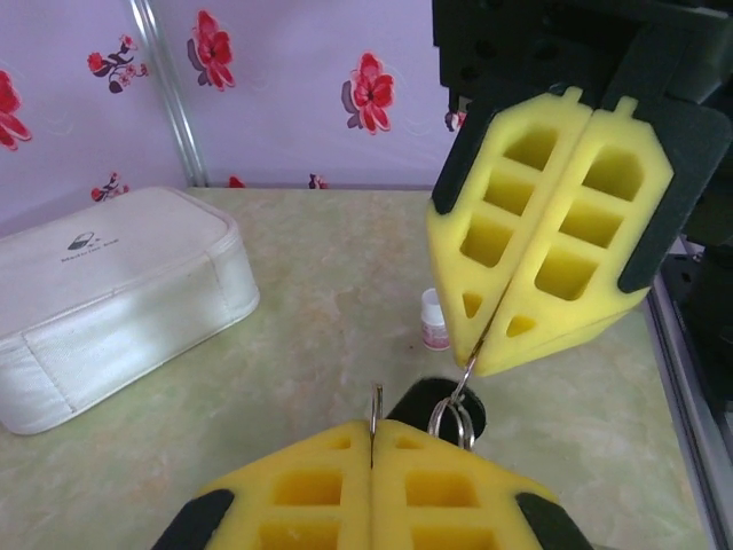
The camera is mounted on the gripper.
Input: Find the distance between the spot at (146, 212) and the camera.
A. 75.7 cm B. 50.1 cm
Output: B.
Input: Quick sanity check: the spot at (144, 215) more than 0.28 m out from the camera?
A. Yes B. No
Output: A.
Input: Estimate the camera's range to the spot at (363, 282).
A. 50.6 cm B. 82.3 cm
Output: A.
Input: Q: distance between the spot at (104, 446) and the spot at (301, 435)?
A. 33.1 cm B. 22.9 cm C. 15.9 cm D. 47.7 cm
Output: C.
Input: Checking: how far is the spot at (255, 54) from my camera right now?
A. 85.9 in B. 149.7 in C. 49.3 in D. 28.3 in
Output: D.
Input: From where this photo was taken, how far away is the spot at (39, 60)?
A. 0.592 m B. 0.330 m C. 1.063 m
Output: A.
